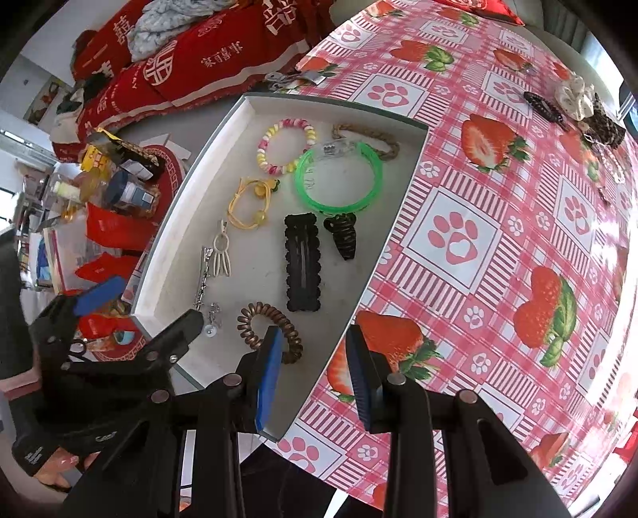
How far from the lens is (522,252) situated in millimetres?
160

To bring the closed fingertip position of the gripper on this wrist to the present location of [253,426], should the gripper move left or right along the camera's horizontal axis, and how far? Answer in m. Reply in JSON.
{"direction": "left", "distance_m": 0.021}

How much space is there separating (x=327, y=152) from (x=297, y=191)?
0.046 metres

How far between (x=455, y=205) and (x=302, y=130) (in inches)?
6.61

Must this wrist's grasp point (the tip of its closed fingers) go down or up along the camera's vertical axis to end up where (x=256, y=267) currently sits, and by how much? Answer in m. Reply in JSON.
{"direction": "up", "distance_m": 0.041}

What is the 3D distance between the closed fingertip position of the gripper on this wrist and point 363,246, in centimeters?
9.6

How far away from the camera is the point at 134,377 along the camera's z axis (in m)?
0.086

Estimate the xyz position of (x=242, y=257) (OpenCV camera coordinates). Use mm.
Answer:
(-65, -14, 224)

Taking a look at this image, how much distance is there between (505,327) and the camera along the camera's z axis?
0.515 ft

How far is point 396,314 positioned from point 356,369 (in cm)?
10.3

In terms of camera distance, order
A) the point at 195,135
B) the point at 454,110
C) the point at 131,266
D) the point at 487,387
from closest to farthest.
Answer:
the point at 487,387 < the point at 454,110 < the point at 131,266 < the point at 195,135

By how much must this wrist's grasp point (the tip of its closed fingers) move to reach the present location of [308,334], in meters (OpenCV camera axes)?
(-0.004, 0.015, 0.068)

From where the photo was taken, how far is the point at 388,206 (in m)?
0.193

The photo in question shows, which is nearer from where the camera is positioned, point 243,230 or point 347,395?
point 347,395

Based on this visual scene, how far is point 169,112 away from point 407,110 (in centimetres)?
146.2

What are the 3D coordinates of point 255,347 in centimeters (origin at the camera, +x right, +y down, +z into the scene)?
(-4.8, 6.2, 19.3)

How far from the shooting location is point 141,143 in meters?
0.937

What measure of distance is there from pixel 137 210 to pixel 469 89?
72.2 cm

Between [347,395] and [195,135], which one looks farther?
[195,135]

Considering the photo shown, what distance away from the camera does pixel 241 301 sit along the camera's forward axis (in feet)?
0.715

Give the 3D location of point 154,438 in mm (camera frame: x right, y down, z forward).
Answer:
(-46, 49, 48)

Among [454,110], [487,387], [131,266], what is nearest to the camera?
[487,387]

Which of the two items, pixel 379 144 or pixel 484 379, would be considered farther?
pixel 379 144

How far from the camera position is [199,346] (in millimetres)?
226

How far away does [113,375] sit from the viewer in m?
0.082

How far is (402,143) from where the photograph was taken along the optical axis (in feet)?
0.639

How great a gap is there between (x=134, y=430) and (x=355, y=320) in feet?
0.563
